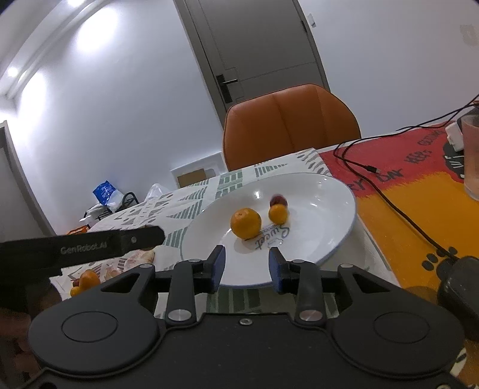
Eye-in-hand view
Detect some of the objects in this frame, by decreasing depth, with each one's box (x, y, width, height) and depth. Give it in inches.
1. blue plastic package: [93, 180, 30, 32], 69.5 in
2. white plastic bag: [145, 183, 26, 17], 67.5 in
3. gray door: [184, 0, 142, 121], 55.0 in
4. brown leather chair: [223, 84, 137, 87], 29.2 in
5. dark red fruit: [269, 194, 19, 14], 11.5 in
6. orange fruit: [268, 203, 20, 22], 10.6 in
7. orange fruit: [230, 208, 31, 32], 10.4 in
8. orange fruit: [79, 270, 22, 21], 10.2 in
9. white plate: [181, 173, 175, 115], 10.2 in

